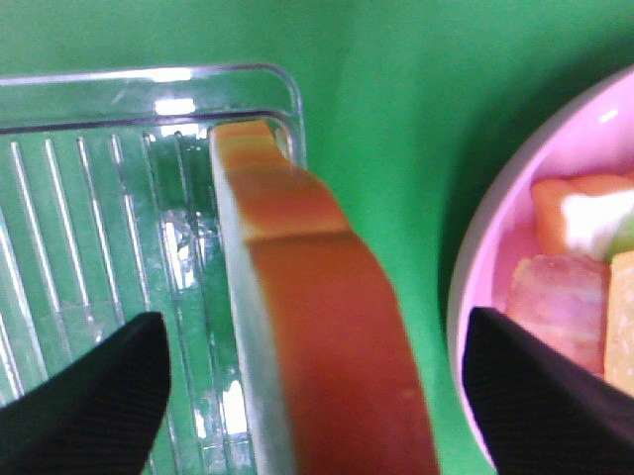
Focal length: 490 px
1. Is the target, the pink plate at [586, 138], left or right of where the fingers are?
Right!
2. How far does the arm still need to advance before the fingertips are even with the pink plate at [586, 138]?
Close to 81 millimetres.
